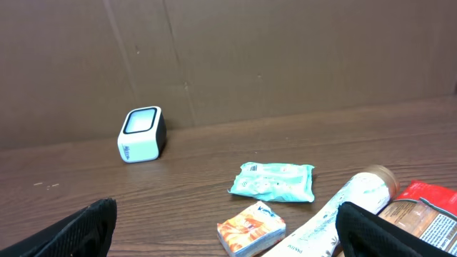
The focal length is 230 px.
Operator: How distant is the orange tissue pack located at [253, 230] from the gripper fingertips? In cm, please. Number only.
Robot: 19.8
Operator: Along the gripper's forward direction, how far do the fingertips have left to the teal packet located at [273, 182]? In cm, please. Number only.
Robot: 21.2
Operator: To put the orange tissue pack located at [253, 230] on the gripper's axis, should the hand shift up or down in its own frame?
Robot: down
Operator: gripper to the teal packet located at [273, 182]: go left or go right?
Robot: right
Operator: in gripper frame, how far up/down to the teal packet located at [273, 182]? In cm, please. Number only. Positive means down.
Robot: 14.9
